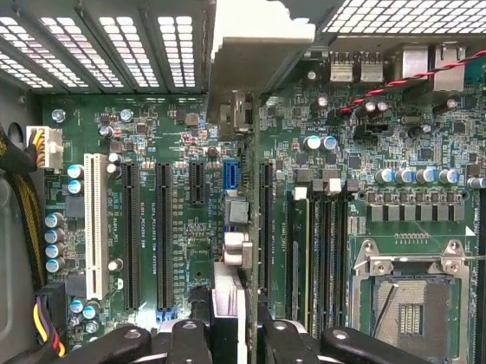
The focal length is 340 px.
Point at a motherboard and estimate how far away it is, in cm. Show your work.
Position in the image: (367, 215)
Opposite edges: (46, 230), (478, 228)
Apparent span = sqrt((478 - 46)^2 + (230 - 228)^2) = 432 px
Physical span: about 27.0 cm
Distance = focal length * physical span / apparent span = 340 * 27.0 / 432 = 21.2 cm
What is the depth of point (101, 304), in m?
0.212
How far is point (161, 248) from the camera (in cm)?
20.9
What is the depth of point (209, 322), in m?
0.120
